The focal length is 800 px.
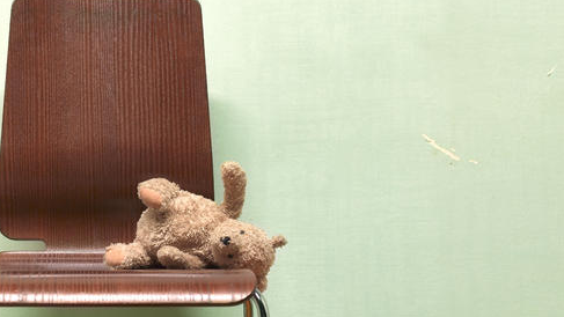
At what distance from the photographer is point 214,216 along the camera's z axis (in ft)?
3.47

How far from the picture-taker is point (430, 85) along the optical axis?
1343 millimetres

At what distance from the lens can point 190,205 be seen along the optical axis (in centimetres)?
105

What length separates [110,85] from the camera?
1.15 m

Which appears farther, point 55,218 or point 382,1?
point 382,1

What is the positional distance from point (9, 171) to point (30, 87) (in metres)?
0.12

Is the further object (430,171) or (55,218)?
(430,171)

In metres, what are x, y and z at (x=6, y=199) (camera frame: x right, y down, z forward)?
(-0.38, 0.06, 1.11)

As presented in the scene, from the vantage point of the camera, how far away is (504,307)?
134 centimetres

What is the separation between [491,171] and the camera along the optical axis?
1346 millimetres

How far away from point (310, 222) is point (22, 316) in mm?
485

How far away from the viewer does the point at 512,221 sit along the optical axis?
1.35 m

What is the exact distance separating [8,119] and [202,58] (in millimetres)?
285

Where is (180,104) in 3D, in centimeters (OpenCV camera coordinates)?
(-15, -8, 115)

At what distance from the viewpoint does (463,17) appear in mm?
1354

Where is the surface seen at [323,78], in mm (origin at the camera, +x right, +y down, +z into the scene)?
(69, -132, 1325)

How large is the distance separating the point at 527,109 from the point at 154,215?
67cm

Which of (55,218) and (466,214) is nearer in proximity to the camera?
(55,218)

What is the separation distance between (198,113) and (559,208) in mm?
637

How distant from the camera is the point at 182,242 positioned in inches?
40.8

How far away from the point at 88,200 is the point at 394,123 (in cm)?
51
